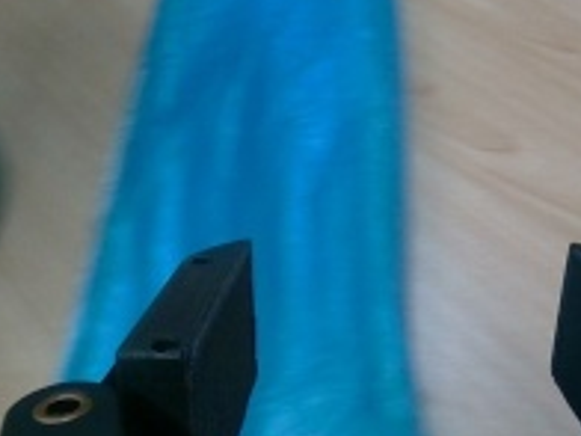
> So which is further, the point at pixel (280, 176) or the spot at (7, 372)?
The point at pixel (280, 176)
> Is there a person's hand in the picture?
No, there isn't.
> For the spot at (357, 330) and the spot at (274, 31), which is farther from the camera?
The spot at (274, 31)
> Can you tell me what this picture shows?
A blurry, shiny blue strip of material lies on a pale wooden surface, with black gripper fingers at the lower left and right edge.
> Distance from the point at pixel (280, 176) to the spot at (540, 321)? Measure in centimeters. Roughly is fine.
About 10 cm
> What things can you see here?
Blue cloth-like strip, wooden surface, black gripper fingers
